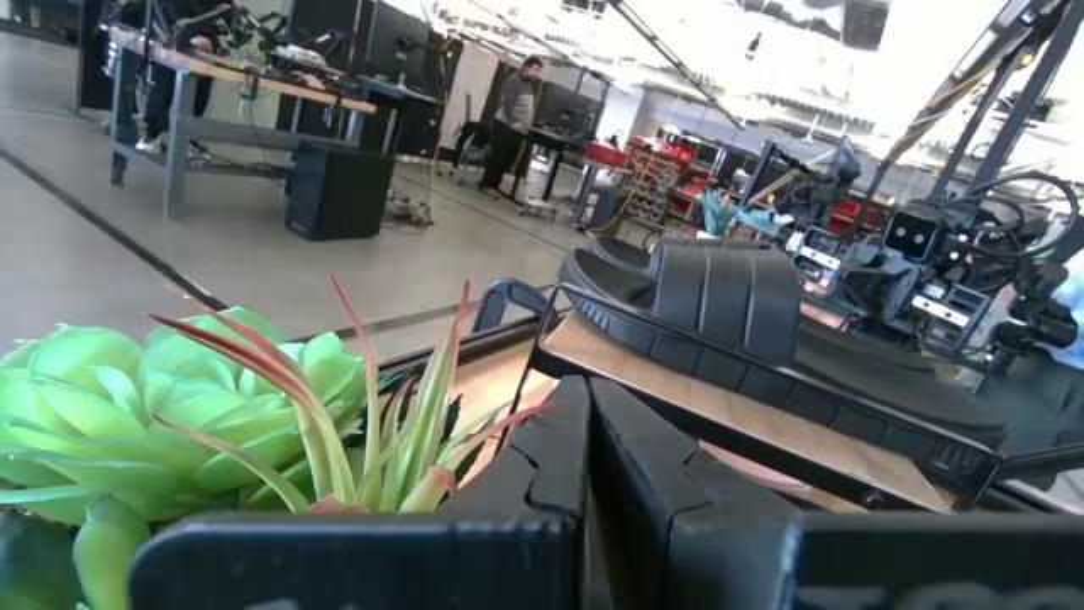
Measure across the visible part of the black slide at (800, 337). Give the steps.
Actual size ≈ 27.4 cm
Edges: (573, 253), (995, 410)
Size in the image = √((995 − 573)² + (410 − 253)²) = 450 px
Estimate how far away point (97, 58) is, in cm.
358.1
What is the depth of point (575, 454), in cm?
7.3
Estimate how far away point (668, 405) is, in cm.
26.4
